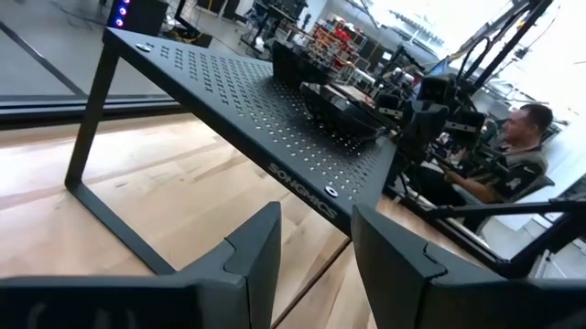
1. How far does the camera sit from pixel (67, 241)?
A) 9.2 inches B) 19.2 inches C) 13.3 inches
A
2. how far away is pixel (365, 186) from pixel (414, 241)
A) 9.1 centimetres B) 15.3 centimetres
B
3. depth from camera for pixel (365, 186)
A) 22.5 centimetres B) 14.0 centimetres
A
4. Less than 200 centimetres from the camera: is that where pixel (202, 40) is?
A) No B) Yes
A
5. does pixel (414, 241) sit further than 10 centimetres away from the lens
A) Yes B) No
B
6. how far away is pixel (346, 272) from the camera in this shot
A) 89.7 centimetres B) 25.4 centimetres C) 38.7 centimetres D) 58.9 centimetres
C
